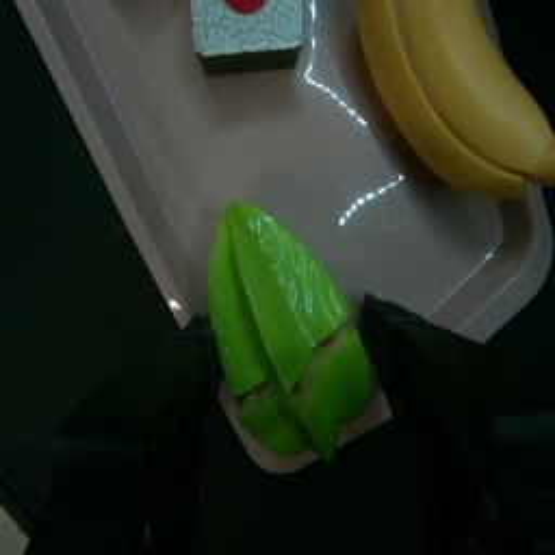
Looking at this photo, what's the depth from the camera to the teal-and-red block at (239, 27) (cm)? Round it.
12 cm
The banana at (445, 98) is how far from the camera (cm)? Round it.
12 cm
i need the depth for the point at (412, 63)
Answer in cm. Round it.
12 cm
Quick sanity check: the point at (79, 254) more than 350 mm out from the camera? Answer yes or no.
No
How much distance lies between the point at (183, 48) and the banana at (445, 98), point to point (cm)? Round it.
10 cm
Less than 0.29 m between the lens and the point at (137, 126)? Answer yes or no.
Yes
